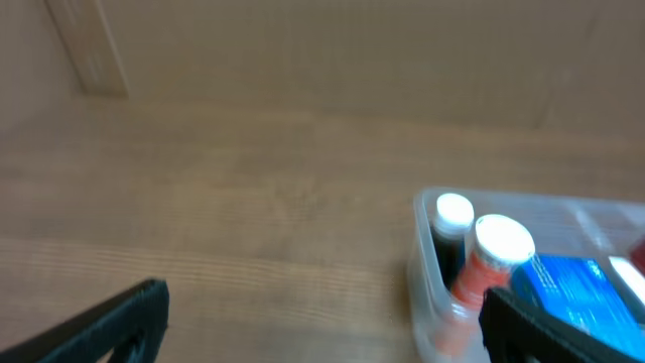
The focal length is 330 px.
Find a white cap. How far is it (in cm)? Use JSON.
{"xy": [456, 213], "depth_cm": 25.5}
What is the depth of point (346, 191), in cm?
45.1
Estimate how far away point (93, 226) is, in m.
0.38
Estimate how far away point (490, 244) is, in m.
0.20
